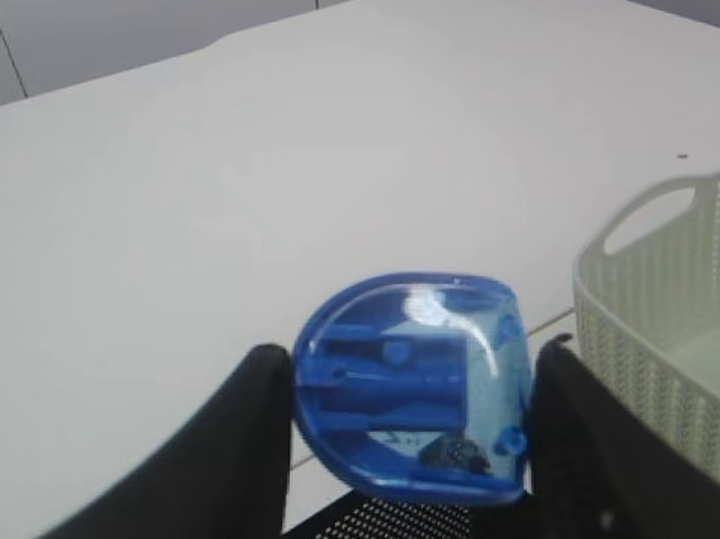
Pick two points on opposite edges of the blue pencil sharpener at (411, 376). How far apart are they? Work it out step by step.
True size: about 3.8 cm
Endpoints: (405, 502), (416, 274)
Apparent size = sqrt((416 - 405)^2 + (502 - 274)^2) = 228 px
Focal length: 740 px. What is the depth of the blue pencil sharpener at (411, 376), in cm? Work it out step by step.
Depth = focal length * true size / apparent size = 740 * 3.8 / 228 = 12.3 cm
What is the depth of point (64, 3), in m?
0.929
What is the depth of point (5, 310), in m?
0.481
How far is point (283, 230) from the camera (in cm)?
52.3
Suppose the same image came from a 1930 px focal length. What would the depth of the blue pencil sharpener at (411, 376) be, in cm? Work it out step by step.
Depth = focal length * true size / apparent size = 1930 * 3.8 / 228 = 32.2 cm
